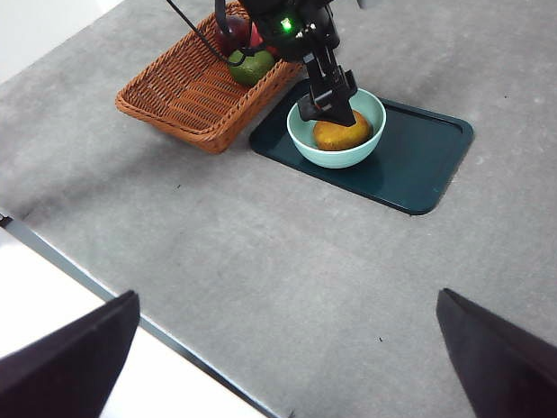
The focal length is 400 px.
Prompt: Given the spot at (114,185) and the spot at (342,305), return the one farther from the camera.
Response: spot at (114,185)

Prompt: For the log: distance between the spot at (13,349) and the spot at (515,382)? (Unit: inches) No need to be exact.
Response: 20

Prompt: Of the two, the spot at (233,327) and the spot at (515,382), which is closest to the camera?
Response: spot at (515,382)

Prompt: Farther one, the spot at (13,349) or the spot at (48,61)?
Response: spot at (48,61)

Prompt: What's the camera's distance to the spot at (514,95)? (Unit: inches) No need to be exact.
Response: 21

